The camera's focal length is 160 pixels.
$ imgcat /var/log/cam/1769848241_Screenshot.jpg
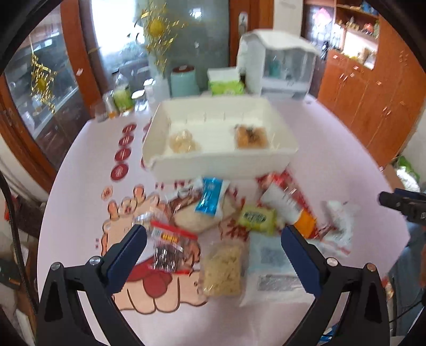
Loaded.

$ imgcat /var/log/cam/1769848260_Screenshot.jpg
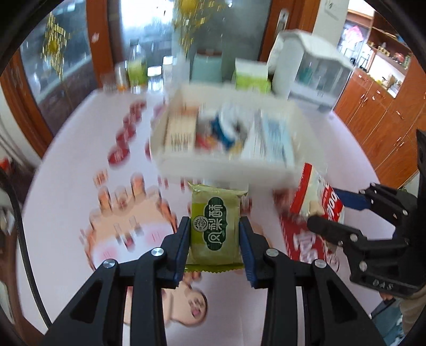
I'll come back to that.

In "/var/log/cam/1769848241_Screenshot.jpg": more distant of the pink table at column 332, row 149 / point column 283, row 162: pink table at column 332, row 149
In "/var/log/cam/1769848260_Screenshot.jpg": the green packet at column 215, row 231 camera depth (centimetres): 11
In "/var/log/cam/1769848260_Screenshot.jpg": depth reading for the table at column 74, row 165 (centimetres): 30
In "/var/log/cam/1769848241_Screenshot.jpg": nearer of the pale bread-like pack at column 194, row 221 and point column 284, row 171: pale bread-like pack at column 194, row 221
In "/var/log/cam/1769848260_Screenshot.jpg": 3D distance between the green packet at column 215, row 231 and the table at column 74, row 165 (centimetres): 40
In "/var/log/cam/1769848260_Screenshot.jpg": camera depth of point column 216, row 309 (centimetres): 19
